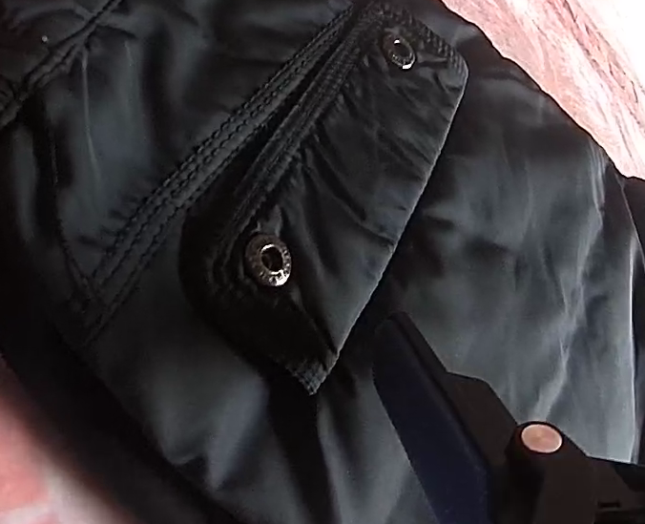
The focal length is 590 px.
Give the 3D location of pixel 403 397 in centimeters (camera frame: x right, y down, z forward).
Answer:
(1.6, 2.6, 11.0)

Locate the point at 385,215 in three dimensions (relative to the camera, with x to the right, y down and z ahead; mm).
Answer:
(16, -11, 145)

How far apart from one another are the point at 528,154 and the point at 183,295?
131 millimetres

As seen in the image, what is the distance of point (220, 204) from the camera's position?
122 millimetres

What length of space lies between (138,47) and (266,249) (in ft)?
0.173

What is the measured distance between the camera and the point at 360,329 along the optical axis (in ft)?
0.437

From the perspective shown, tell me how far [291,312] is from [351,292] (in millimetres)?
17

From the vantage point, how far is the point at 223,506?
0.110m

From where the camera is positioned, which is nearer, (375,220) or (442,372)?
(442,372)

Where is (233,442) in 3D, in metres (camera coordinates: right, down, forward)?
(-0.016, 0.036, 0.112)

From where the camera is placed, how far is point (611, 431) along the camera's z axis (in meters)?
0.191

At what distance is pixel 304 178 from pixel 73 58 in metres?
0.059

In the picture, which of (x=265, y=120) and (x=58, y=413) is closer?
(x=58, y=413)

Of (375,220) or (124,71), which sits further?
(375,220)

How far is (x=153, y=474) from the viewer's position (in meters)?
0.111

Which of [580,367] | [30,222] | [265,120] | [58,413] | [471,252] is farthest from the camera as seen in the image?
[580,367]

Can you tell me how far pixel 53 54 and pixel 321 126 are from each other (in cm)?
6.9

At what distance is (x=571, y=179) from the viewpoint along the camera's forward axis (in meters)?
0.207

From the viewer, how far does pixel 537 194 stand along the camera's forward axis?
0.187 metres

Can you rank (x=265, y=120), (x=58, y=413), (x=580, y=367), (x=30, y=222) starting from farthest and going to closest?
(x=580, y=367)
(x=265, y=120)
(x=58, y=413)
(x=30, y=222)

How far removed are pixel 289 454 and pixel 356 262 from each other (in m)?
0.045

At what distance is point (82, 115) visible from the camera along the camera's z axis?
0.317ft

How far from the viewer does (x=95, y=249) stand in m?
0.098
